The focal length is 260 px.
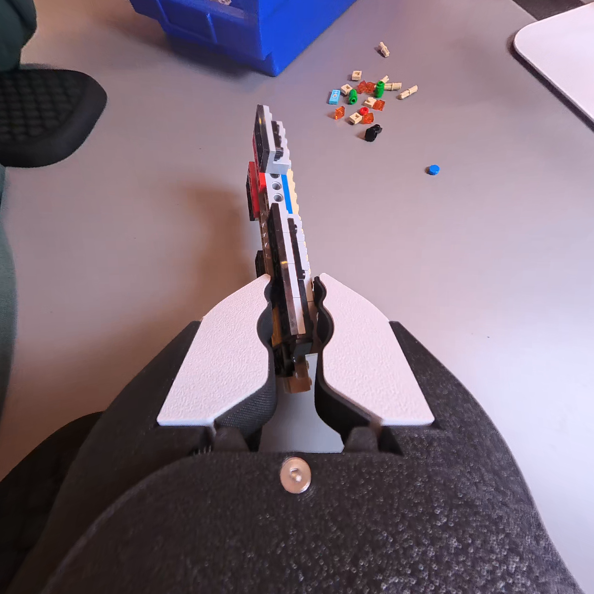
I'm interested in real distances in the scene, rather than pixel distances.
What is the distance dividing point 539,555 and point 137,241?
0.265m

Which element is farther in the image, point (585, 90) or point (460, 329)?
point (585, 90)

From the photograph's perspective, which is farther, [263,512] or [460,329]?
[460,329]

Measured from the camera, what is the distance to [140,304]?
0.200m

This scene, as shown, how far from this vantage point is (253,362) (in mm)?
79

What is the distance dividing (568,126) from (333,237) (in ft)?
0.689

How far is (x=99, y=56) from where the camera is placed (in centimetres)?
32.1

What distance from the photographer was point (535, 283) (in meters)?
0.170

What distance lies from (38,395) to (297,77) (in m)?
0.359

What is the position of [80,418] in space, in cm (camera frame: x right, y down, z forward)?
(-14.0, 7.8, 16.8)

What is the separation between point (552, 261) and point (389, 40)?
10.63 inches

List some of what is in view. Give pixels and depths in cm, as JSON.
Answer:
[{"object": "long brick model", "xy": [278, 193], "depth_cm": 14.1}, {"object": "table", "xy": [455, 286], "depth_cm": 17.6}]

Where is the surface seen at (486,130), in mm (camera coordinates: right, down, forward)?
(158, -139, 214)

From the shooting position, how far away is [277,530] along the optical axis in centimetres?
4.3

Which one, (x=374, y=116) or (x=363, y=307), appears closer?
(x=363, y=307)

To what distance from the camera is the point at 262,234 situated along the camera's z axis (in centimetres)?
14.9

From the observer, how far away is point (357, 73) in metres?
0.250

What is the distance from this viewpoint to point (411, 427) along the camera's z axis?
6.2cm
